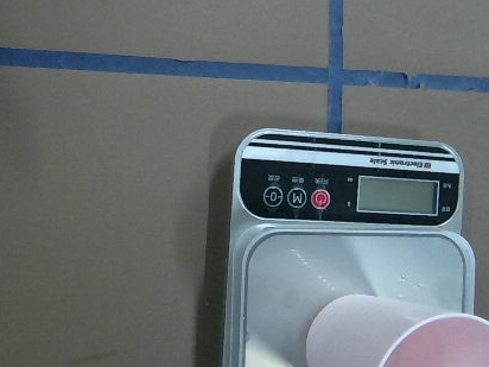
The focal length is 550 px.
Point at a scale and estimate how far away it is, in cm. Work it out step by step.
Pixel: (341, 215)
Opposite edges: (227, 287), (472, 302)
Span in the image = √((472 - 227)² + (302 - 287)²) = 245 px
Physical span ≈ 14.8 cm
Depth = focal length · physical span / span in the image = 550 · 14.8 / 245 = 33.2 cm
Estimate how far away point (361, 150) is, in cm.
32.7
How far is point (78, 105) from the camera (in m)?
0.311
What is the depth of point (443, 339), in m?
0.268
